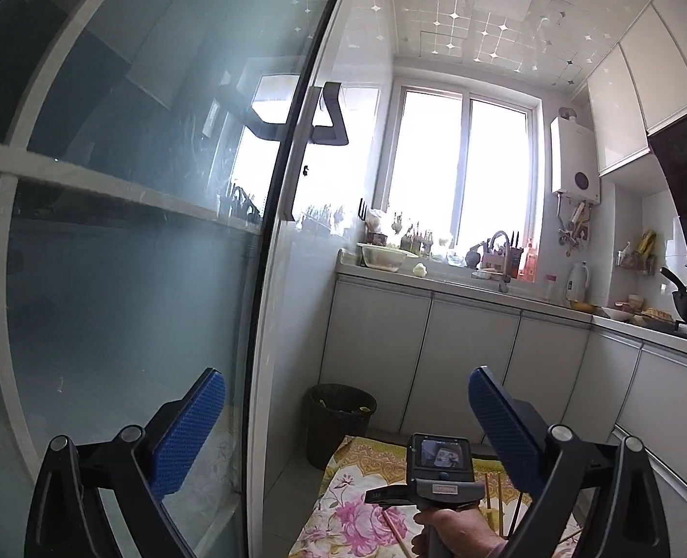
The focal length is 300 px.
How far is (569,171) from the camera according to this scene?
1.364 m

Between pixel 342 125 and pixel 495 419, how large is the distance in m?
0.302

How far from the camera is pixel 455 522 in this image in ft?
0.719

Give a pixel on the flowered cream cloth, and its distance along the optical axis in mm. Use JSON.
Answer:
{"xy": [349, 531], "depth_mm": 406}

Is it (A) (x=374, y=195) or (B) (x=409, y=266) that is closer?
(B) (x=409, y=266)

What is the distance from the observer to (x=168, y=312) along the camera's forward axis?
0.185m

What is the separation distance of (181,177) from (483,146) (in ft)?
6.861

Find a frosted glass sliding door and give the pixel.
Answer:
(131,261)

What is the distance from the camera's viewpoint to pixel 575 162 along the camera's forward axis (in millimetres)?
1343

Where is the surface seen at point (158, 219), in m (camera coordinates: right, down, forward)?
(-0.115, -0.038, 0.159)

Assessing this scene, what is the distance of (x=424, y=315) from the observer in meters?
1.178

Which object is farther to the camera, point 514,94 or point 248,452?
point 514,94

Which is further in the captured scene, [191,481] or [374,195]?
[374,195]

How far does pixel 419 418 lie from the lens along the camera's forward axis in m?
1.186

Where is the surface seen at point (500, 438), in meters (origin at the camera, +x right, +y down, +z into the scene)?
(0.052, 0.052, 0.079)

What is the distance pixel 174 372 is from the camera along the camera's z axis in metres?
0.198

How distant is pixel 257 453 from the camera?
1.191ft

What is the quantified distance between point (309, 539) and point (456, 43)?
2359mm

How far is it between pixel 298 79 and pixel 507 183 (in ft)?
6.144

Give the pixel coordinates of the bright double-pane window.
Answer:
(459, 173)
